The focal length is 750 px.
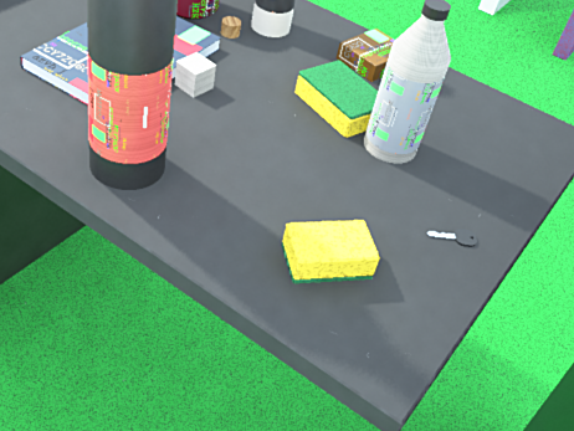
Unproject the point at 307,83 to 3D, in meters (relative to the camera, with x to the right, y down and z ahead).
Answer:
(0.027, -0.177, 1.008)

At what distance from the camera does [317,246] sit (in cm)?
78.1

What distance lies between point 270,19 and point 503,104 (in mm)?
363

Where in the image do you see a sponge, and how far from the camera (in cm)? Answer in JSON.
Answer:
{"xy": [338, 96], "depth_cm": 98.6}

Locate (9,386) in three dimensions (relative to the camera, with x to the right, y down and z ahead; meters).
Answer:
(-0.526, 0.326, 1.398)

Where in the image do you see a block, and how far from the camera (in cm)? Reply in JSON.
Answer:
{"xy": [195, 75], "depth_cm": 96.7}

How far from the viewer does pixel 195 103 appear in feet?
3.22

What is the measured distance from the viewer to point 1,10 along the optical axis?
1.07m

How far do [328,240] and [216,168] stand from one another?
18.5 cm

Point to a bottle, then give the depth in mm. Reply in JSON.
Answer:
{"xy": [129, 55], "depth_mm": 721}

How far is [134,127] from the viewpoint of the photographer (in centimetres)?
78.3

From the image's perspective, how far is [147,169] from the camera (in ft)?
2.73

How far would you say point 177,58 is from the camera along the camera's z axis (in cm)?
101.7

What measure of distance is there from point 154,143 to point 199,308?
846 mm

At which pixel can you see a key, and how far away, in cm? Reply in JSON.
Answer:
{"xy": [459, 237], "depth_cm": 87.5}

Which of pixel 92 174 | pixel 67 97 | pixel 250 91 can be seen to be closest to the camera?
pixel 92 174

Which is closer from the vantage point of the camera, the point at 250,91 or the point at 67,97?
the point at 67,97

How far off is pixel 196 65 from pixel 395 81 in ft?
0.87

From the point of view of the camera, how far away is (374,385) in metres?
0.71

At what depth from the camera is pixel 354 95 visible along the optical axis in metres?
0.99
